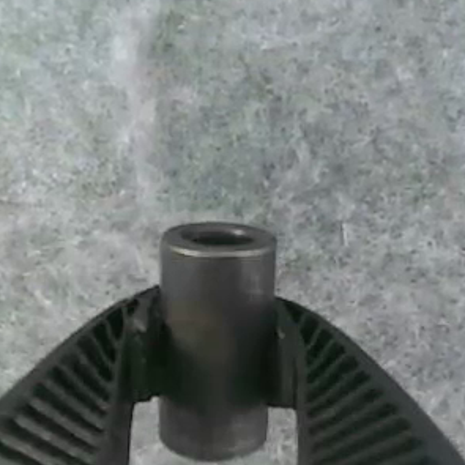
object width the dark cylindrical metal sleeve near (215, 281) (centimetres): 1.9
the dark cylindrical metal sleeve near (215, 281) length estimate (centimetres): 4.2
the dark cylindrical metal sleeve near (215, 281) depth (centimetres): 11.6
